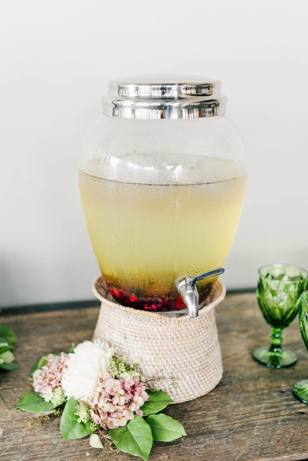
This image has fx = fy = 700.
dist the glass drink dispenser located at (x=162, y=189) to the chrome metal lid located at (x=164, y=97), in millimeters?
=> 142mm
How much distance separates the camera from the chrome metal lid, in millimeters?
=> 1069mm
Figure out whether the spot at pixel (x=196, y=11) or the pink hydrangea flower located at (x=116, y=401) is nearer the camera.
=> the pink hydrangea flower located at (x=116, y=401)
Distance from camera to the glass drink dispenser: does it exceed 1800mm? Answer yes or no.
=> no
